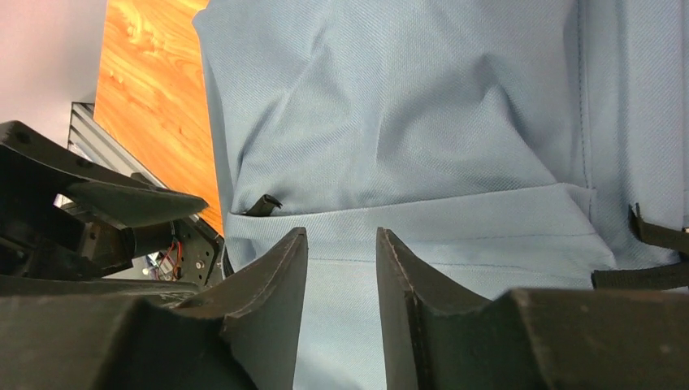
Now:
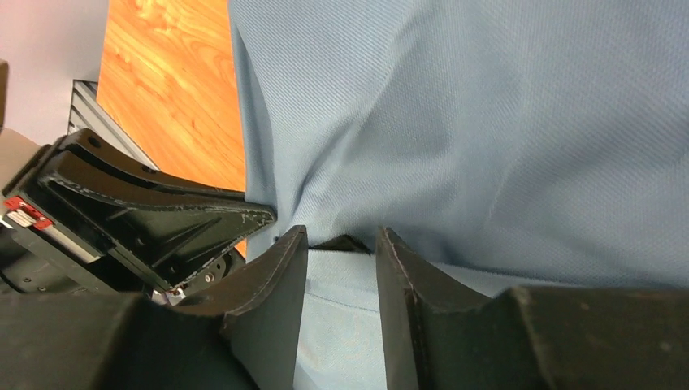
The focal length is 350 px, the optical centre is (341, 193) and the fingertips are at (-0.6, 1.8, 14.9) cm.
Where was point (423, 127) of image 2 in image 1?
[331, 98]
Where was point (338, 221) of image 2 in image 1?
[272, 183]
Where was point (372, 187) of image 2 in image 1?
[298, 151]
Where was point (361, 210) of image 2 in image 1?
[288, 170]
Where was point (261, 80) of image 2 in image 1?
[217, 79]
